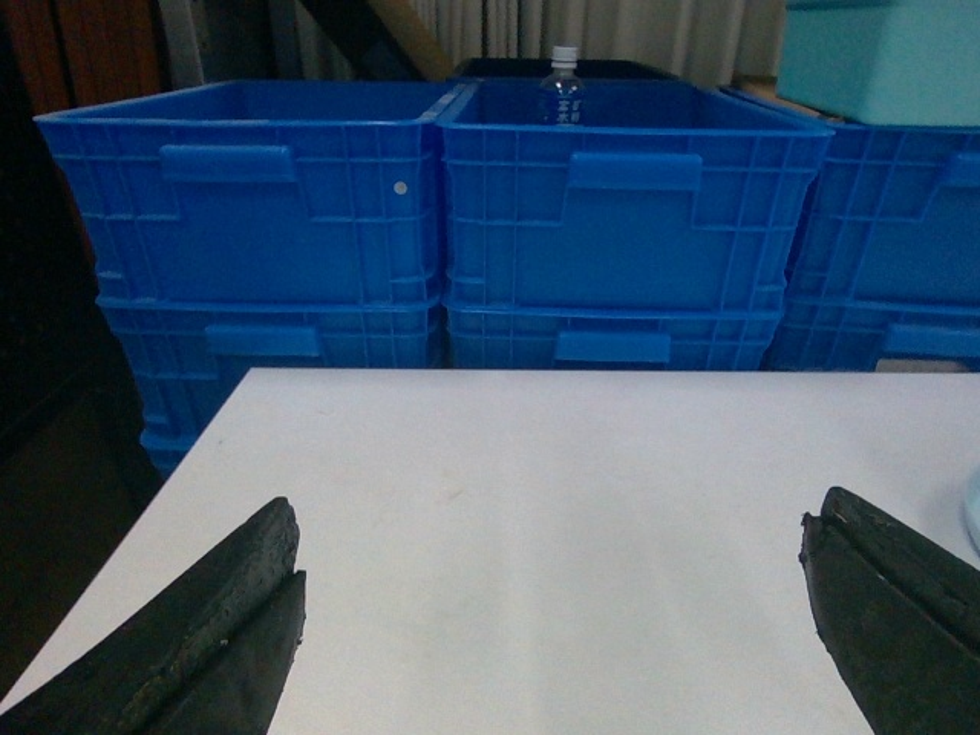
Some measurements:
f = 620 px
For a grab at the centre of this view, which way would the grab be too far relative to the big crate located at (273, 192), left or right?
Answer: Right.
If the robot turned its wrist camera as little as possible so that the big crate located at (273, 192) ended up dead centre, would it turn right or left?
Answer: Left.
